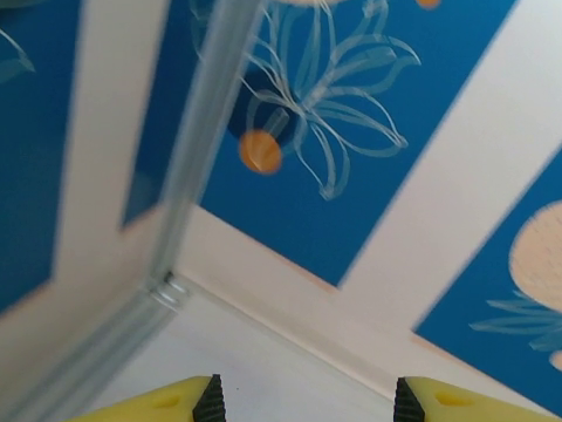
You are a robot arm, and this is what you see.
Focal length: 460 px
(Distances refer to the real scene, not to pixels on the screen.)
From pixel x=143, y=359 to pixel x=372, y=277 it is 33.3 cm.
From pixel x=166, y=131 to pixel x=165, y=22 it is 15.3 cm.
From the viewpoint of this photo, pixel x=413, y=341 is 66.7 cm away.
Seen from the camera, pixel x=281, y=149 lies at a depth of 62.2 cm.
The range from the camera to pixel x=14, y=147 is 35.7 cm.
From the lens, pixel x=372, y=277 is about 64.9 cm away.
